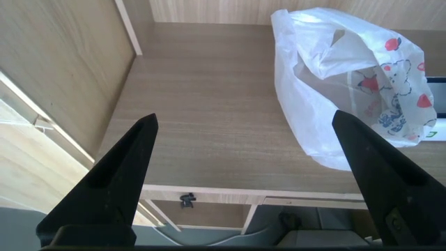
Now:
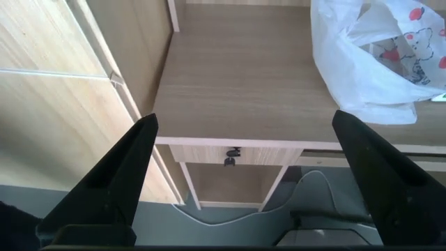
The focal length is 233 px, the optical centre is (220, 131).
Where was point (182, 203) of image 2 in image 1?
[162, 225]
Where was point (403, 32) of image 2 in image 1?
[379, 62]
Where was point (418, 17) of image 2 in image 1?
[395, 47]
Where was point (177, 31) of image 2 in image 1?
[139, 54]
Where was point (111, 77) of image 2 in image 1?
[35, 123]
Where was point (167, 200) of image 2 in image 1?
[143, 223]
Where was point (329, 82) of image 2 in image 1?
[292, 123]
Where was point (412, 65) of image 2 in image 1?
[391, 98]
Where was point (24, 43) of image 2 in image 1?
out of view
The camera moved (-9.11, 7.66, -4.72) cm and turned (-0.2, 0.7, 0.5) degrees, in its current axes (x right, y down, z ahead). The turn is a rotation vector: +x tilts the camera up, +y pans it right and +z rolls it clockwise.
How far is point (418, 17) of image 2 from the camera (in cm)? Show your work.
Match in image 1: (395, 47)
Lens distortion: small
Corrected for the turn = (395, 47) rotated by (0.2, -0.7, -0.5) degrees = (390, 45)
Parallax in x = 390 − 418 = -28 px
Pixels from centre = 390 − 220 = 170 px
Depth = (focal length × move right − pixels from centre × move ahead) / parallax = (233 × (-9.11) − 170 × (-4.72)) / (-28) = (-2122.63 − (-802.4)) / (-28) = -1320.23 / (-28) = 47.2 cm
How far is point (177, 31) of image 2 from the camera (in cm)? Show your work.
Match in image 1: (139, 54)
Lens distortion: small
Corrected for the turn = (139, 54) rotated by (0.2, -0.7, -0.5) degrees = (135, 53)
Parallax in x = 135 − 177 = -42 px
Pixels from centre = 135 − 220 = -85 px
Depth = (focal length × move right − pixels from centre × move ahead) / parallax = (233 × (-9.11) − (-85) × (-4.72)) / (-42) = (-2122.63 − 401.2) / (-42) = -2523.83 / (-42) = 60.1 cm
